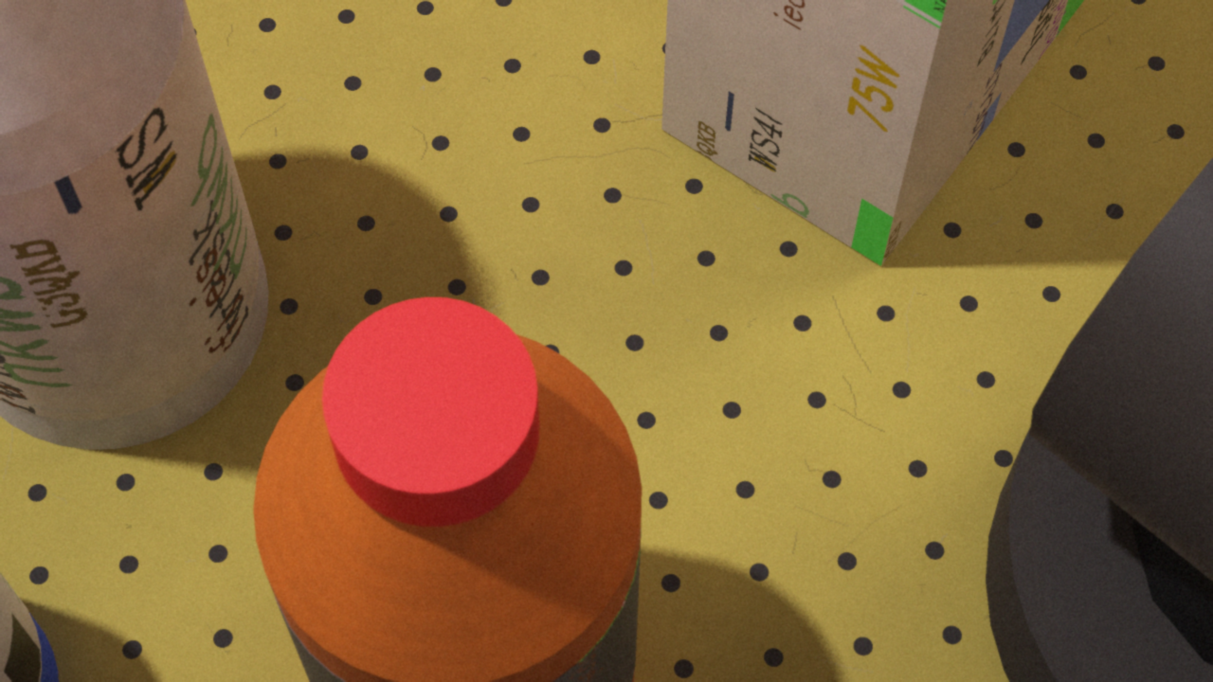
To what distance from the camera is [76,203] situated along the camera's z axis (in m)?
0.36

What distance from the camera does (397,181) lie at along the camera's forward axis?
0.47 metres

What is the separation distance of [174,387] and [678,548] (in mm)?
104

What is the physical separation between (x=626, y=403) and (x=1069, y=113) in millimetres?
119

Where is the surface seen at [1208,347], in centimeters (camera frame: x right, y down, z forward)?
(8.8, 0.1, 32.2)

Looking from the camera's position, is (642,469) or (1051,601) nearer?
(1051,601)

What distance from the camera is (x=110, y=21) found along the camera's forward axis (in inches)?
13.42

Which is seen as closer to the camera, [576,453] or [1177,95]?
[576,453]

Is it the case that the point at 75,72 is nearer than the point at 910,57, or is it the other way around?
the point at 75,72

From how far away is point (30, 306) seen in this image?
1.273ft

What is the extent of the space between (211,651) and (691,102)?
148mm

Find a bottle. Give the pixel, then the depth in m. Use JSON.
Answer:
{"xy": [452, 509], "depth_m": 0.308}

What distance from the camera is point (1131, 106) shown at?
0.48 meters

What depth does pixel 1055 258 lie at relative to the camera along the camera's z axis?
466 millimetres

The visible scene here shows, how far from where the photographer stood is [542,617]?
33.0cm

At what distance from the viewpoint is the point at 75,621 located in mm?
431

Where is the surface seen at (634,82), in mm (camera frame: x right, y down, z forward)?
(6, -57, 484)
